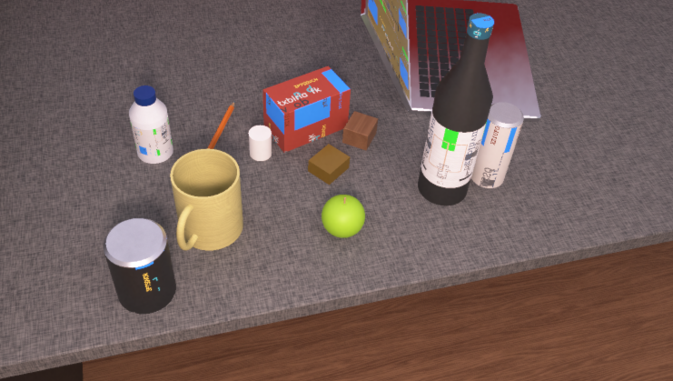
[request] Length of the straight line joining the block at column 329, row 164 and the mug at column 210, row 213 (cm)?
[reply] 22.1
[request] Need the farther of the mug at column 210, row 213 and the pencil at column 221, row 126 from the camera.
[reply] pencil
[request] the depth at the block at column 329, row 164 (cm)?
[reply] 109.9
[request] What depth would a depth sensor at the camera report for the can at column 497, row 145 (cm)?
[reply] 104.1
